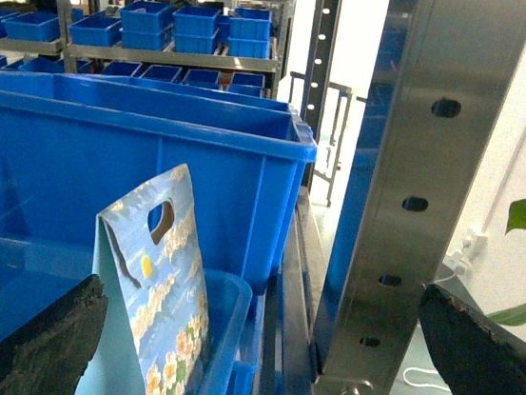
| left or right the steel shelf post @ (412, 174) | Right |
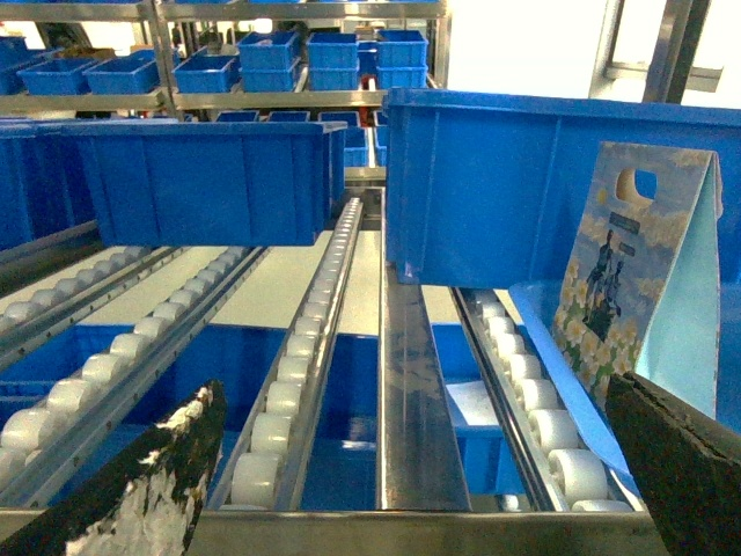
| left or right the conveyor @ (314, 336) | Left |
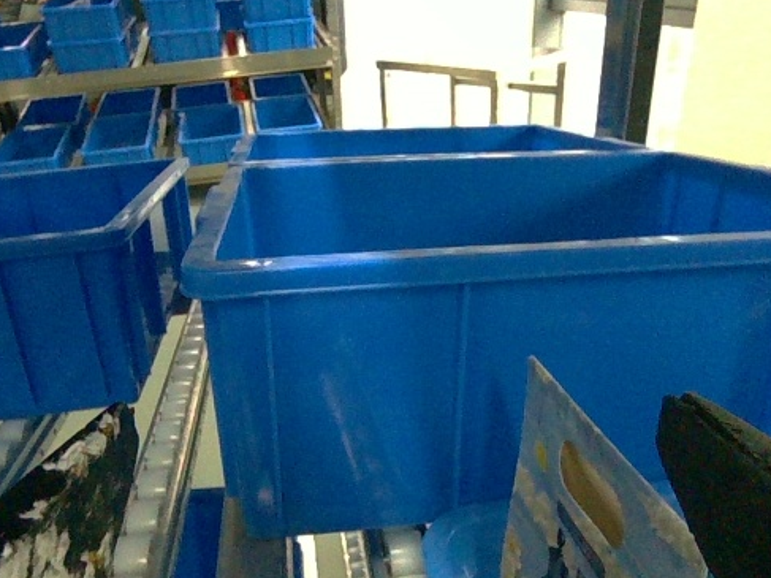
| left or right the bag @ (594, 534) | Right |
